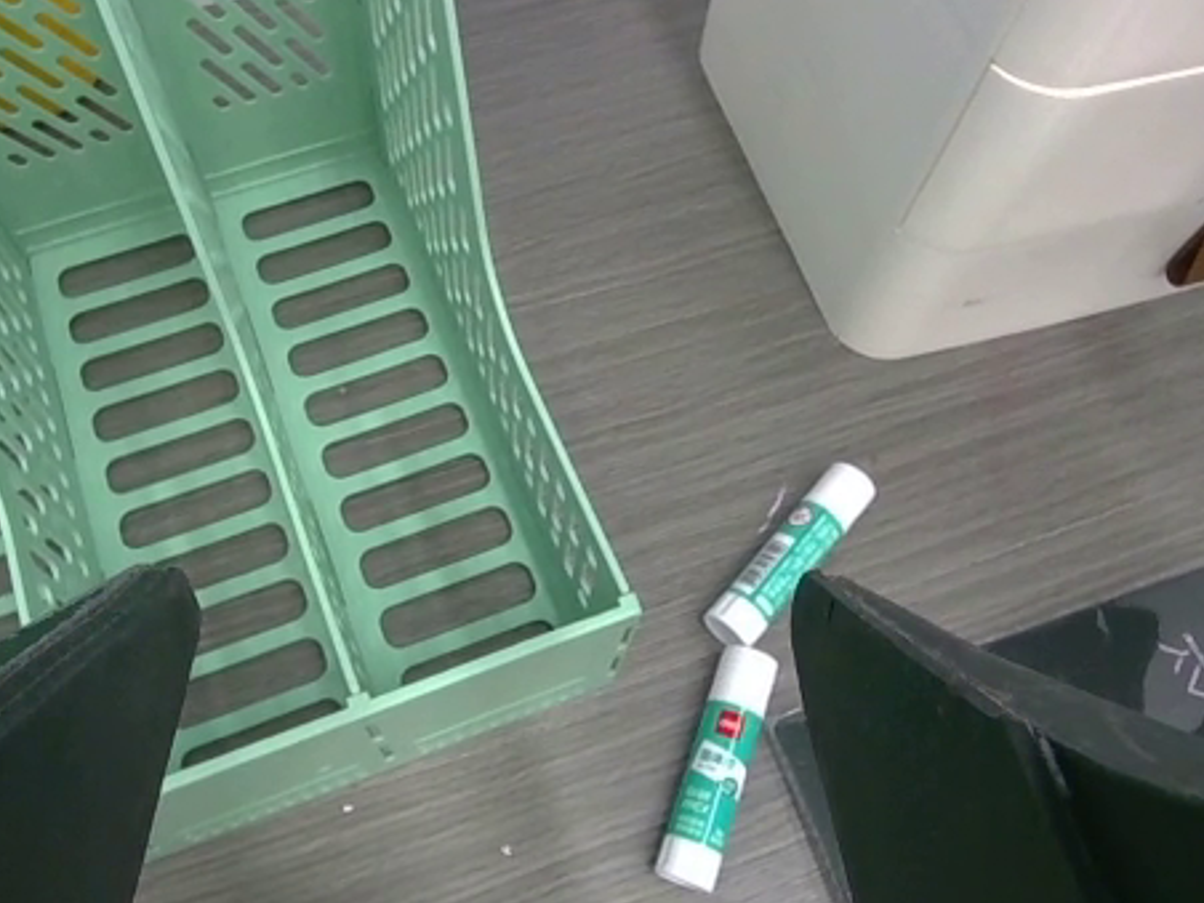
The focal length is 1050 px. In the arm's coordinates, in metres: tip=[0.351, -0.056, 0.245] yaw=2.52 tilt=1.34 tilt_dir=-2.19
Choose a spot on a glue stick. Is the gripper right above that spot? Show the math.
Glue stick: at (840, 499)
Where the gripper would land: (507, 822)
Gap right in the picture ≈ 0.123 m
Gap up in the picture ≈ 0.109 m
Picture right, in the arm's axes = (cos(yaw), sin(yaw)) = (cos(2.52), sin(2.52)) = (-0.813, 0.582)
Picture up, in the arm's axes = (-sin(yaw), cos(yaw)) = (-0.582, -0.813)
Move = gap right · picture right + gap up · picture up = 0.123 · (-0.813, 0.582) + 0.109 · (-0.582, -0.813) = (-0.163, -0.017) m
Target = tip + move = (0.351, -0.056) + (-0.163, -0.017) = (0.188, -0.073) m
Length of the move = √((-0.163)² + (-0.017)²) = 0.164 m
Lined up (within 0.02 m)? 0.164 ≥ 0.02, so no
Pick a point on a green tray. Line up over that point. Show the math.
Green tray: at (75, 267)
Where the gripper would land: (507, 822)
Gap right in the picture ≈ -0.180 m
Gap up in the picture ≈ 0.223 m
Picture right, in the arm's axes = (cos(yaw), sin(yaw)) = (cos(2.52), sin(2.52)) = (-0.813, 0.582)
Picture up, in the arm's axes = (-sin(yaw), cos(yaw)) = (-0.582, -0.813)
Move = gap right · picture right + gap up · picture up = -0.180 · (-0.813, 0.582) + 0.223 · (-0.582, -0.813) = (0.017, -0.286) m
Target = tip + move = (0.351, -0.056) + (0.017, -0.286) = (0.368, -0.342) m
Length of the move = √(0.017² + (-0.286)²) = 0.287 m
Lined up already (within 0.02 m)? 0.287 ≥ 0.02, so no
